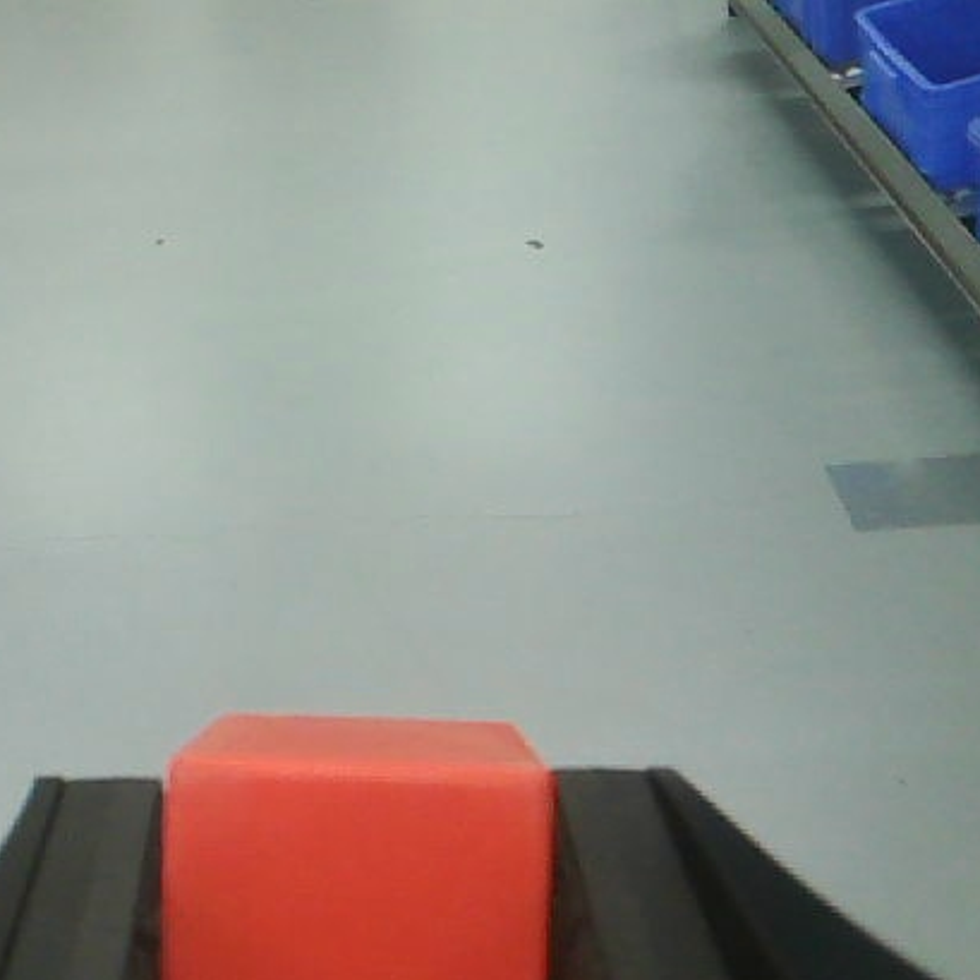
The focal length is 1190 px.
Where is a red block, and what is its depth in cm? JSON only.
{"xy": [355, 902], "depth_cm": 10.6}
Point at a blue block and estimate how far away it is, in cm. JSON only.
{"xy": [940, 56], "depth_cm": 164.9}
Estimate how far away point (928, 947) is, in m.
1.065
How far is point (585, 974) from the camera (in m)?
0.098
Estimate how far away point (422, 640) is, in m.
1.417
